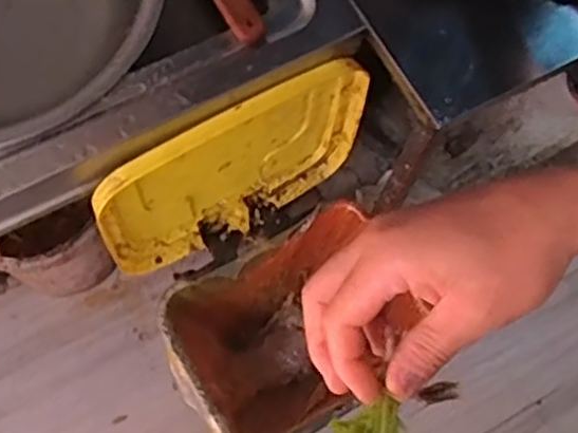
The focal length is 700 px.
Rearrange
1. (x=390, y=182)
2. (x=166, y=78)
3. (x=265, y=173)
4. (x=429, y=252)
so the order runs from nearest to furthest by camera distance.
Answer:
(x=429, y=252)
(x=166, y=78)
(x=265, y=173)
(x=390, y=182)

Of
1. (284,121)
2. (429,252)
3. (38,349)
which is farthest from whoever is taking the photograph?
(38,349)

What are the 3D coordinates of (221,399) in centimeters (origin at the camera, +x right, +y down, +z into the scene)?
(-9.3, 25.1, 96.3)

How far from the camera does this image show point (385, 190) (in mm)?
1239

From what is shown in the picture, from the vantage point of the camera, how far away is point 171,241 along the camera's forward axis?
984mm

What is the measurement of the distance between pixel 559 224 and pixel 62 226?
1.211 m

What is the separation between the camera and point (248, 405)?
100.6 centimetres

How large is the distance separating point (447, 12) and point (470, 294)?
520 millimetres

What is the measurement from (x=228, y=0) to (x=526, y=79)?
0.337 m

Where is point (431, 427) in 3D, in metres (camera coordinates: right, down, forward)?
(0.278, 0.411, 1.391)

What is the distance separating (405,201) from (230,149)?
0.463 m

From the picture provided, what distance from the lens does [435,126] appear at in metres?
0.737

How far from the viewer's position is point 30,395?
4.441 ft

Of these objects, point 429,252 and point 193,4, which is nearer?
point 429,252

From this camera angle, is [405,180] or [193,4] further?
[405,180]

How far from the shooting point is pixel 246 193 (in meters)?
1.009

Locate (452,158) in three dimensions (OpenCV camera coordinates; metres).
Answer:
(0.292, -0.103, 1.274)

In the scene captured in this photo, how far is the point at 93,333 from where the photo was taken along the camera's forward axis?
1.398 m

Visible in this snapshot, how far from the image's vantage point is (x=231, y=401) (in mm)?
980

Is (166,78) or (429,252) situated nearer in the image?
(429,252)

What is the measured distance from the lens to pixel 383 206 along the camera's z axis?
1233 millimetres

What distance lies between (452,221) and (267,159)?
644 mm

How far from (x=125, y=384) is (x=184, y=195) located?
0.605m
